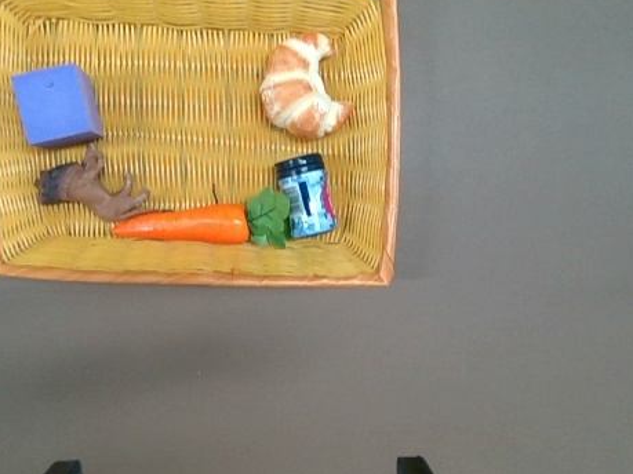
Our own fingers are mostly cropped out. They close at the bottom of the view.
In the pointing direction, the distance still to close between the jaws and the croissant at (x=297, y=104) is 36.9 centimetres.
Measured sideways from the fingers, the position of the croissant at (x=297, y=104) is 3.3 centimetres right.
